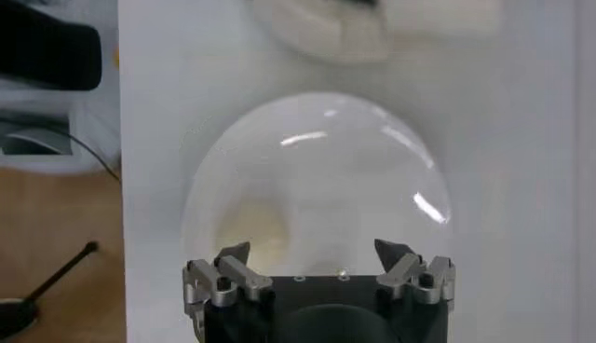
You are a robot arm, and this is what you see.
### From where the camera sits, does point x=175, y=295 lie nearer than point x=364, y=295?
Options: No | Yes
No

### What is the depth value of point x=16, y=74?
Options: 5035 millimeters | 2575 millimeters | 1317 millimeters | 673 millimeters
673 millimeters

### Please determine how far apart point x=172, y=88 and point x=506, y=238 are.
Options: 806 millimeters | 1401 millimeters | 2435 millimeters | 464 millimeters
464 millimeters

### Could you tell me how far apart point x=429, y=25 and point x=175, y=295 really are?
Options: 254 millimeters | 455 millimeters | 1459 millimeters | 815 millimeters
455 millimeters

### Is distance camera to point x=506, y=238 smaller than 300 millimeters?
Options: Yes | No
No

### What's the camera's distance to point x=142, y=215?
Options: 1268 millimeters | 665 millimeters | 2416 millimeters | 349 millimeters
349 millimeters

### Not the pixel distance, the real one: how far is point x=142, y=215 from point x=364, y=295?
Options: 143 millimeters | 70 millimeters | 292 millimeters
292 millimeters

